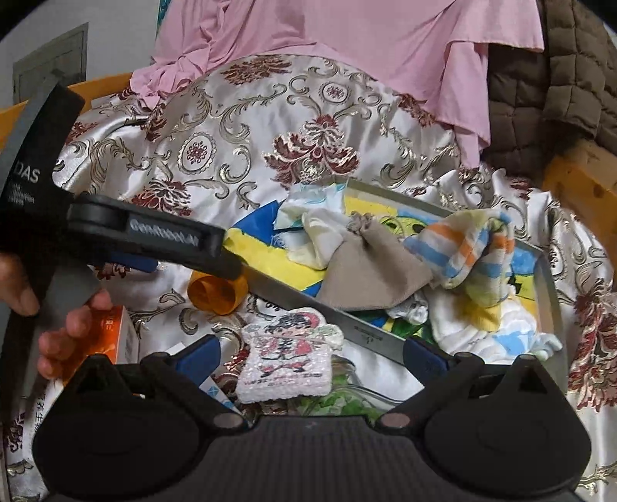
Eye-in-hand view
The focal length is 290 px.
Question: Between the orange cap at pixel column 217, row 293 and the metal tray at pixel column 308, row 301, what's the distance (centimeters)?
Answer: approx. 8.0 cm

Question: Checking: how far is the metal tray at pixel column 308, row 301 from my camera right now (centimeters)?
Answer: approx. 23.1 cm

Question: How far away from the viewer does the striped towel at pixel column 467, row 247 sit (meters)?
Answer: approx. 0.189 m

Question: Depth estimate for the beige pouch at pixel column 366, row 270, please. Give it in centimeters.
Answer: approx. 27.4 cm

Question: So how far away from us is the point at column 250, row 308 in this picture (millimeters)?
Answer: approx. 259 mm

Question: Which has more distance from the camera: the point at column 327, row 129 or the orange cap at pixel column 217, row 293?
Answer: the point at column 327, row 129

